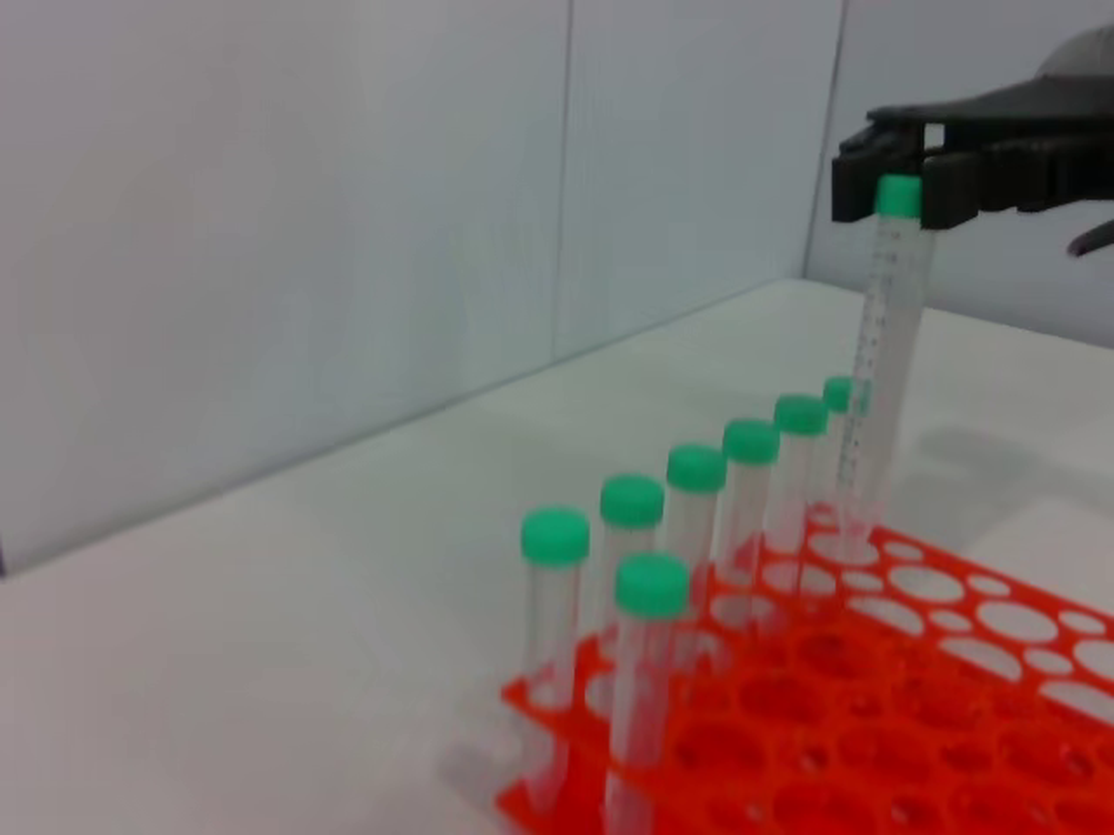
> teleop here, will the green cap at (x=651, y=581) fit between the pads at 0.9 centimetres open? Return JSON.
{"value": false}
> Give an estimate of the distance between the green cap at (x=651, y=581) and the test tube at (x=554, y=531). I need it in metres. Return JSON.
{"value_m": 0.04}
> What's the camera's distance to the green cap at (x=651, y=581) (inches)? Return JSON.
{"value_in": 12}
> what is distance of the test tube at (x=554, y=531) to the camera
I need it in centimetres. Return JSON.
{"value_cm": 32}
